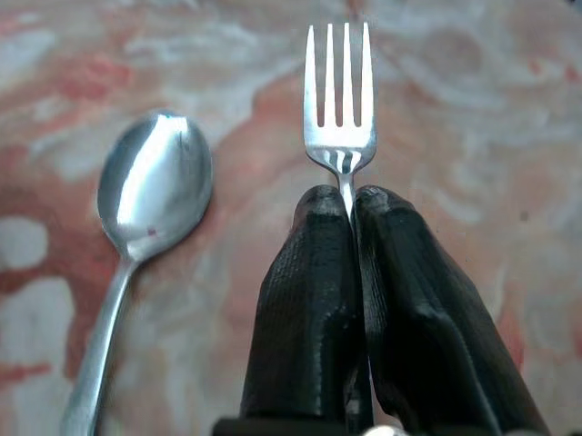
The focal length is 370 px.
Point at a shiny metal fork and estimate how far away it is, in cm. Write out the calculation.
Position in the image: (344, 149)
Endpoints: (304, 125), (375, 125)
Size in the image = 375 − 304 = 71 px
Physical size ≈ 2.6 cm
Depth = focal length × physical size / size in the image = 370 × 2.6 / 71 = 13.5 cm
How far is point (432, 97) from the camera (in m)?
0.207
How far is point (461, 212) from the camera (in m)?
0.152
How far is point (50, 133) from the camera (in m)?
0.167
